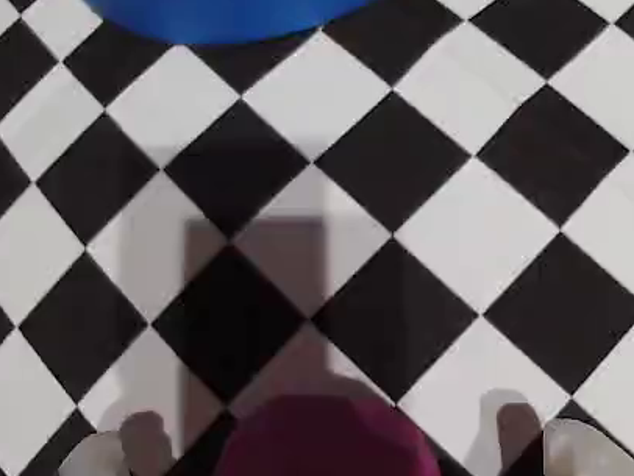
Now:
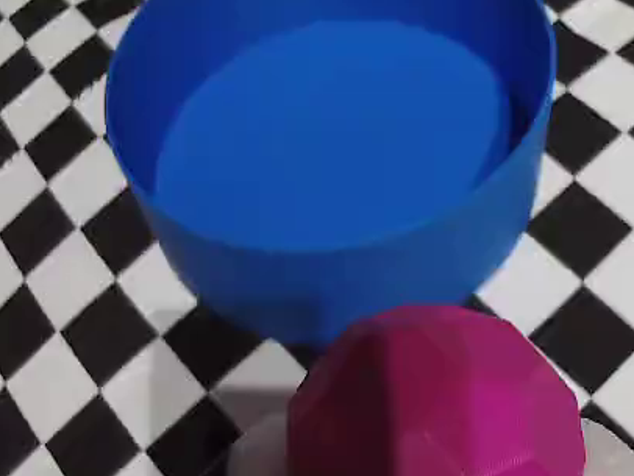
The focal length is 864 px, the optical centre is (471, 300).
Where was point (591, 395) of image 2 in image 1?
[548, 78]
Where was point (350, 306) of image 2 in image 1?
out of view
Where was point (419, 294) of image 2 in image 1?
out of view
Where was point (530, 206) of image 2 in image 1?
out of view
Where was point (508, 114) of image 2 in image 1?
out of view
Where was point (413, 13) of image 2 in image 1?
out of view
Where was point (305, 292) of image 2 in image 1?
out of view
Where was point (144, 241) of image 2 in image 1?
out of view
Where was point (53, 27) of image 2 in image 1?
out of view
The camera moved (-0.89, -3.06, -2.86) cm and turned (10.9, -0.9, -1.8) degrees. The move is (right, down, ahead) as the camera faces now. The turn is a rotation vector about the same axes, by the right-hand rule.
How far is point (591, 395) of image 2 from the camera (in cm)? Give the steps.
In image 1: (548, 78)
Lens distortion: too large to triangulate
Depth by eye ≈ 18.5 cm
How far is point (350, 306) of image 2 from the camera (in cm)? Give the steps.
In image 1: out of view, so can't triangulate
Depth by eye ≈ 17.3 cm
